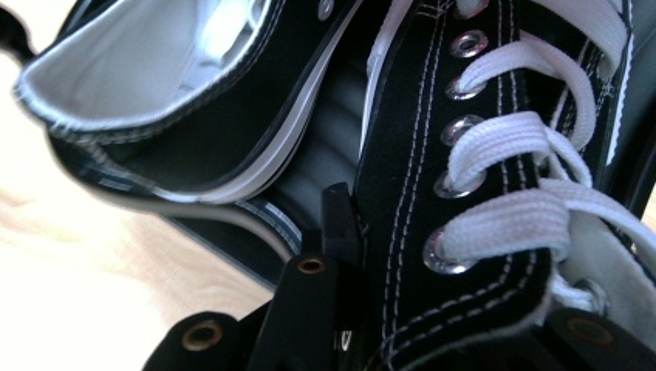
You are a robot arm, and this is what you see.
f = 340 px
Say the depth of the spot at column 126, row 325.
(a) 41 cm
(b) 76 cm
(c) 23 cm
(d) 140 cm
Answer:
c
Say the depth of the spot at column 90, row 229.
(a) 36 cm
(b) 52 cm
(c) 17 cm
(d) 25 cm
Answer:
d
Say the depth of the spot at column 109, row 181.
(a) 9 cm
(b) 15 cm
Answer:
b
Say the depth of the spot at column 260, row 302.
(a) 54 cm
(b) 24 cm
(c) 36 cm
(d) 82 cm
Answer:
b
